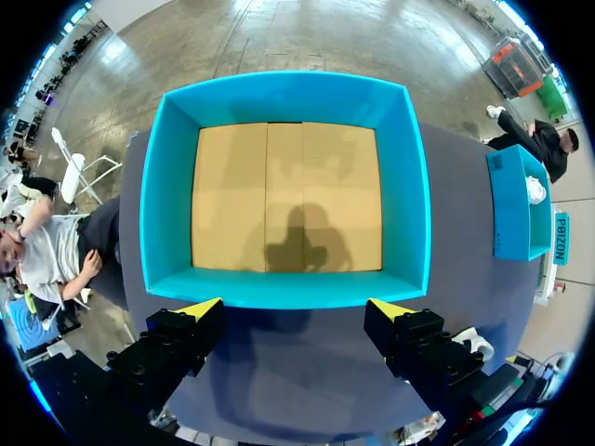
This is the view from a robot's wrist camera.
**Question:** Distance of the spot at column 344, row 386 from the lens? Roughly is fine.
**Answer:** The depth is 34 centimetres.

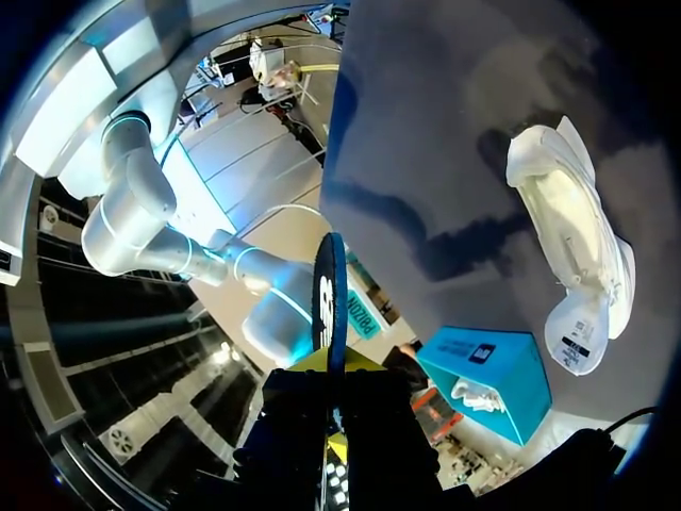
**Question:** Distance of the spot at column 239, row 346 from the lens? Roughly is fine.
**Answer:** The depth is 193 centimetres.

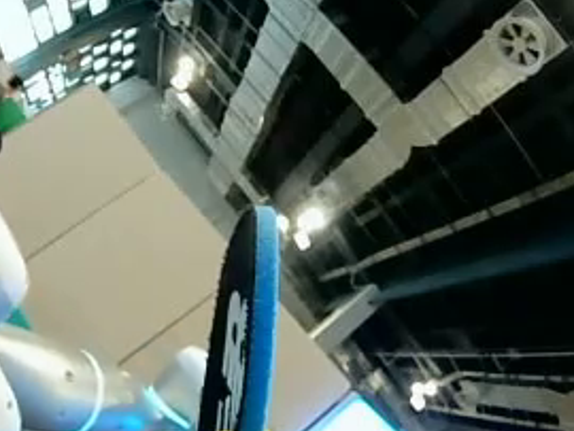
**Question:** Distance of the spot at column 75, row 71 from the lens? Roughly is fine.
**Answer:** The depth is 754 centimetres.

